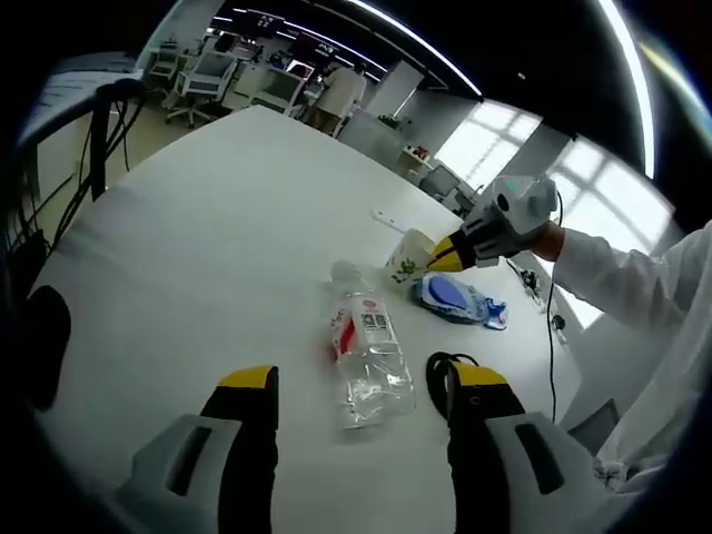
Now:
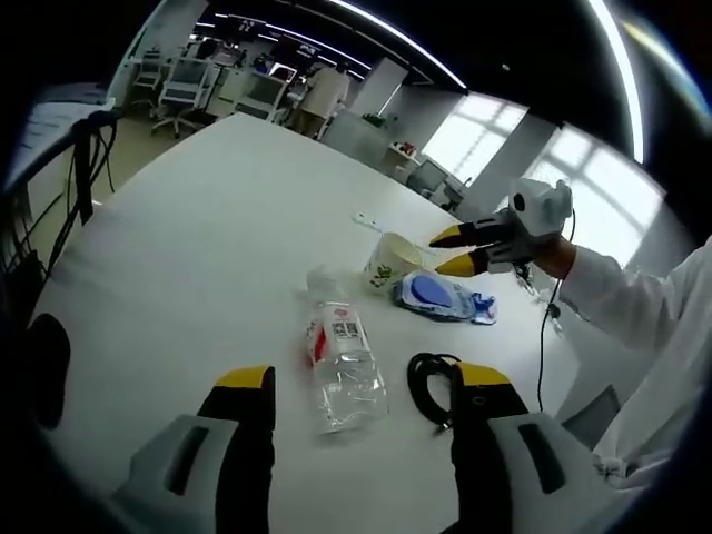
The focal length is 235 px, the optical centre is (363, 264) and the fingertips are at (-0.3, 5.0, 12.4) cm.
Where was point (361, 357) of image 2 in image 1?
[388, 350]
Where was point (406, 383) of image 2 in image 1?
[425, 381]
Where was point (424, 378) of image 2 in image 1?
[442, 377]
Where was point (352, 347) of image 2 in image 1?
[380, 340]
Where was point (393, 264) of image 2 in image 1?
[417, 258]
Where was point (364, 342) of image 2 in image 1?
[392, 335]
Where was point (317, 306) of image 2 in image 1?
[344, 296]
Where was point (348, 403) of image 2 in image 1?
[373, 398]
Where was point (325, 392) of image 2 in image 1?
[350, 385]
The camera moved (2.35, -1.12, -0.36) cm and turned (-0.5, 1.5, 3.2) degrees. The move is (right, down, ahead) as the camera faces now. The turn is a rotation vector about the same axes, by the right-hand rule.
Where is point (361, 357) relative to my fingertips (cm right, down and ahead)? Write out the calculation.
Same point in image 1: (388, 350)
Lens distortion: too large to triangulate
Depth by eye ≈ 19.6 cm
Right of the camera ≈ -0.2 cm
Down from the camera ≈ 8.2 cm
Offset = (right, down, depth) − fingertips = (-0.2, 8.2, 19.6) − (-0.3, 5.0, 12.4) = (0.1, 3.2, 7.2) cm
Between the fingers? no
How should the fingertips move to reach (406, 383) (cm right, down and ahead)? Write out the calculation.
Same point in image 1: (425, 381)
Lens distortion: too large to triangulate
Depth by eye ≈ 26.4 cm
Right of the camera ≈ 5.5 cm
Down from the camera ≈ 14.9 cm
Offset = (right, down, depth) − fingertips = (5.5, 14.9, 26.4) − (-0.3, 5.0, 12.4) = (5.8, 9.9, 14.0) cm
Between the fingers? no
